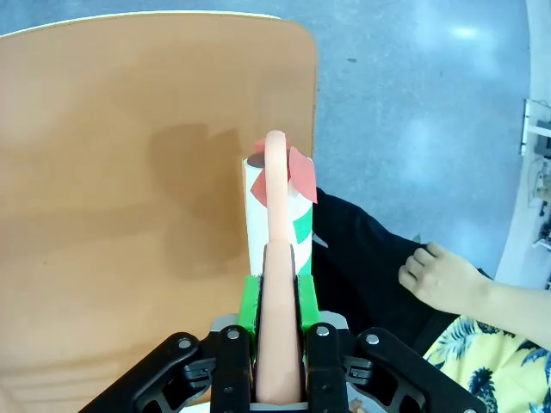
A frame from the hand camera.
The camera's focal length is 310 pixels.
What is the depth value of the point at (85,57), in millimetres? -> Approximately 182 millimetres.
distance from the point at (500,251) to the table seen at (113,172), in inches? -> Somewhere around 128.1 inches.
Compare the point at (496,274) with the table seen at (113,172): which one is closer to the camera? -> I'd say the table seen at (113,172).
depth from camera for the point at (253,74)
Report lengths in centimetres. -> 24.1 centimetres or so.
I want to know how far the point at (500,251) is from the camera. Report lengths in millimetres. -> I'd estimate 2465 millimetres.
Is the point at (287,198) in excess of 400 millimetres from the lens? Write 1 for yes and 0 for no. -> 0
